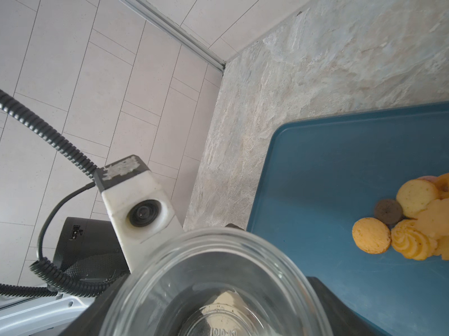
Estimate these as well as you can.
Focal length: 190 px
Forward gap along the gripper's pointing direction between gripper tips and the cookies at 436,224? 8.8 cm
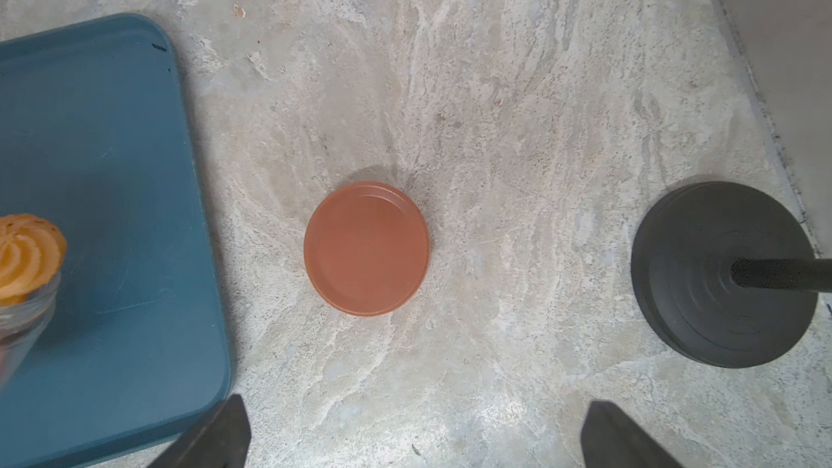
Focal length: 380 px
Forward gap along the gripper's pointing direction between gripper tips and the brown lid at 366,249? 14.6 cm
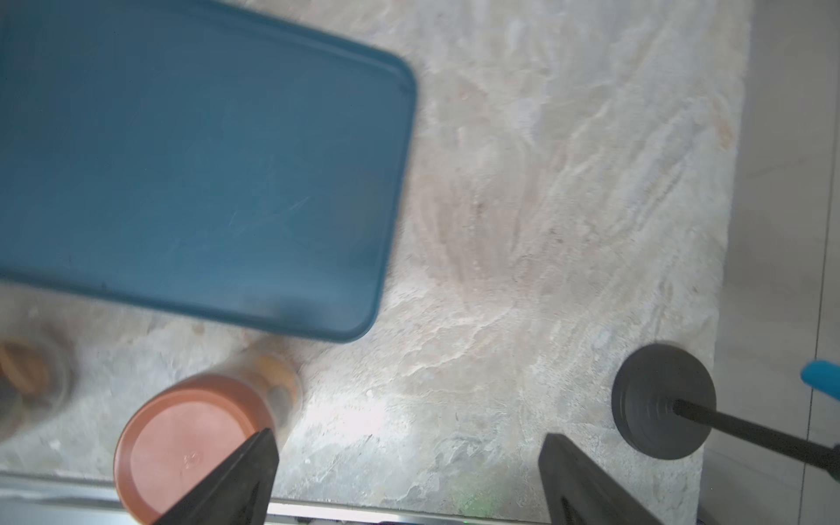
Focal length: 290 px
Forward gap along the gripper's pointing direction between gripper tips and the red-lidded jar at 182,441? 4.8 cm
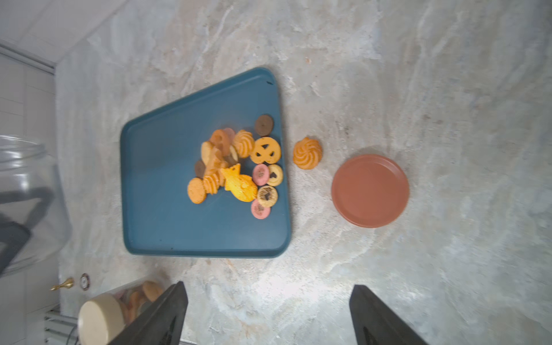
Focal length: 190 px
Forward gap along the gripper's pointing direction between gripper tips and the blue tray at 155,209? 26.8 cm
